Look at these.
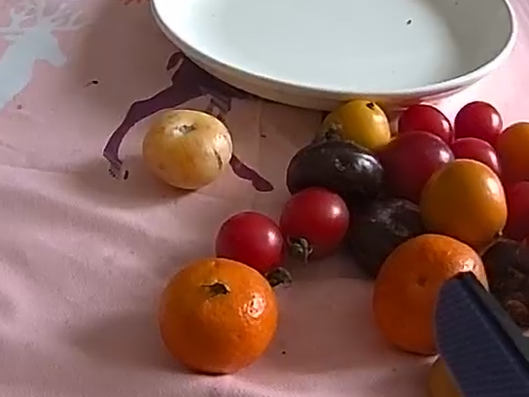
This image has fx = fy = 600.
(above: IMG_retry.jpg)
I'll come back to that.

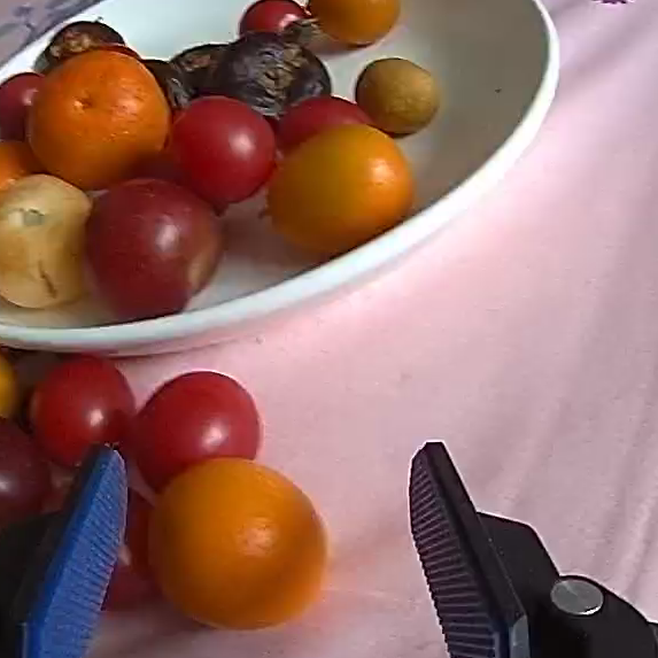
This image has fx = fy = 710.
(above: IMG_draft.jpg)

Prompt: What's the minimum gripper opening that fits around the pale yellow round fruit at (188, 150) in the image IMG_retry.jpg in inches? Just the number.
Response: 1.8

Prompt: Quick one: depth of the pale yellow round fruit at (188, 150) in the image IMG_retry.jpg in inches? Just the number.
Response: 11.4

